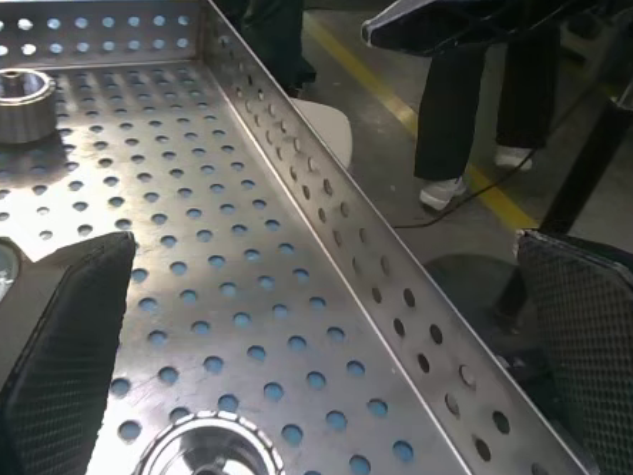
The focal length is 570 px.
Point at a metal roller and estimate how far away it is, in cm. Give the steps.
Location: (14, 97)
Endpoints: (11, 69), (15, 143)
Apparent size = √((15 - 11)² + (143 - 69)²) = 74 px
True size ≈ 3.7 cm
Distance = focal length × true size / apparent size = 570 × 3.7 / 74 = 28.5 cm
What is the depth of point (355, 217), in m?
0.225
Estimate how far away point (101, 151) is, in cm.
27.8
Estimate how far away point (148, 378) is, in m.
0.182
